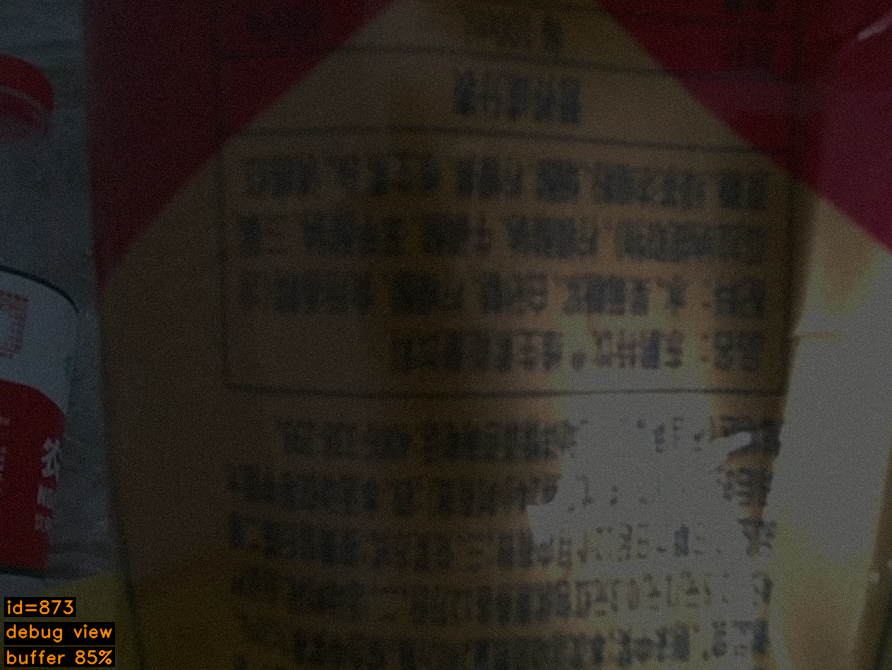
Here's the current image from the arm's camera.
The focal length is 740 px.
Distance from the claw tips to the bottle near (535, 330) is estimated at 5.6 centimetres.
